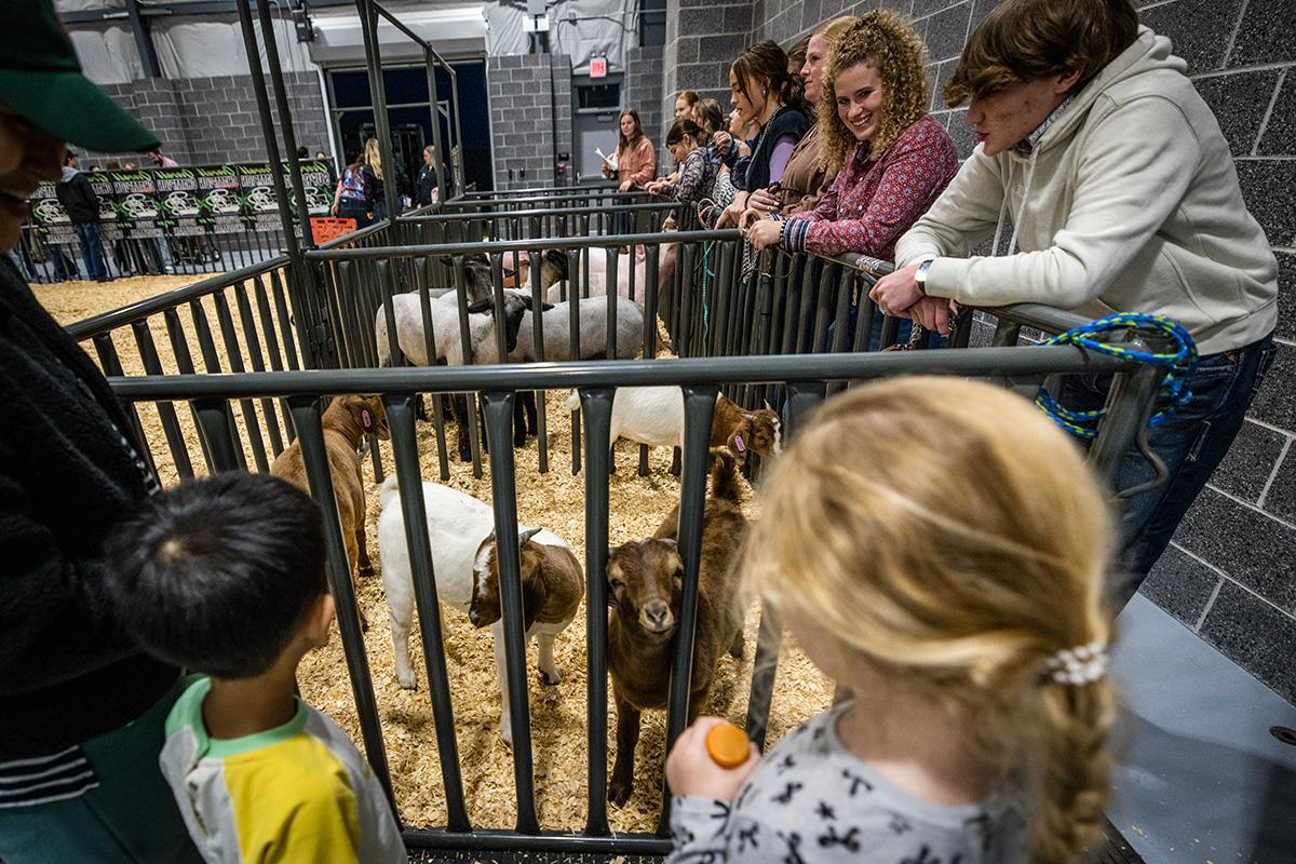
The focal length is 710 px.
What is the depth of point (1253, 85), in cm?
171.6
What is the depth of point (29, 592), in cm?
77.1
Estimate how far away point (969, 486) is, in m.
0.635
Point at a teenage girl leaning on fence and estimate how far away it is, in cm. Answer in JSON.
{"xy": [868, 148], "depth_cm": 207.6}
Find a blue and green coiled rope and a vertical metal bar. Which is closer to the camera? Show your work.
Blue and green coiled rope: pixel (1151, 358), depth: about 105.4 cm
Vertical metal bar: pixel (596, 597), depth: about 124.7 cm
Compare the depths: 105.4 < 124.7
Answer: blue and green coiled rope
